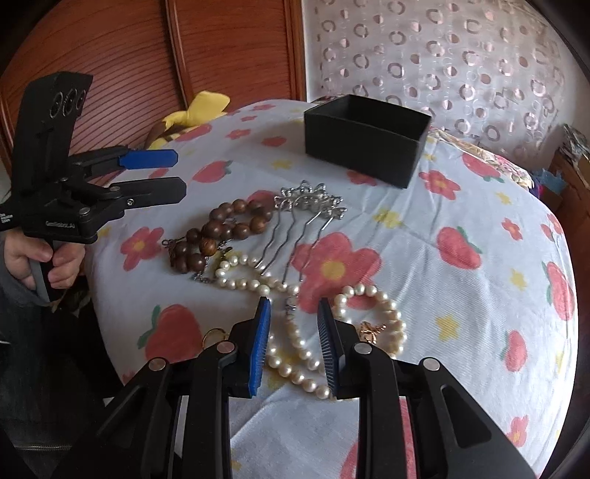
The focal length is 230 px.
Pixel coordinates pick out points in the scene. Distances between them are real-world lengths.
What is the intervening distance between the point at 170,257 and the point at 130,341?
0.076 metres

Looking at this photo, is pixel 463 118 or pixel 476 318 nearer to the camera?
pixel 476 318

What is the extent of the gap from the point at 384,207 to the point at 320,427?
183mm

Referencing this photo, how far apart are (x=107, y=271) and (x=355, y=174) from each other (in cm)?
28.0

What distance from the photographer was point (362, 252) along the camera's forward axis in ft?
0.546

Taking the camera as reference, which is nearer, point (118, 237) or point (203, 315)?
point (203, 315)

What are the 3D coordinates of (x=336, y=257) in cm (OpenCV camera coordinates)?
(3.1, 0.6, 16.5)

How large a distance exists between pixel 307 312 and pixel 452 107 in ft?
6.919

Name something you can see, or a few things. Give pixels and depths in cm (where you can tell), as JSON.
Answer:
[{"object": "small gold ring", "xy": [214, 335]}, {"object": "open black box", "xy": [365, 137], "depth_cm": 19.8}, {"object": "pearl necklace", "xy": [298, 343]}, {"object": "wooden headboard", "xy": [110, 74]}, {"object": "brown wooden bead bracelet", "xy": [217, 232]}]

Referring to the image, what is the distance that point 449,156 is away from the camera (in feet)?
0.868

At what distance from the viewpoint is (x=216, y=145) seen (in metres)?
0.309

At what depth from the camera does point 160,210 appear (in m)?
0.217

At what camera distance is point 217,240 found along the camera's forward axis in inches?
6.66

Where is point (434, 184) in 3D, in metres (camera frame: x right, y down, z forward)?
(0.162, -0.074, 0.219)

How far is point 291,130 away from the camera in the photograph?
320 mm

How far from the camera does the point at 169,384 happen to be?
6.0 cm

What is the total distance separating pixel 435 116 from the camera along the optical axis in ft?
4.691

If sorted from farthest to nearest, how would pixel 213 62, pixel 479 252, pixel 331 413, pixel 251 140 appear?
pixel 213 62 > pixel 251 140 > pixel 479 252 > pixel 331 413
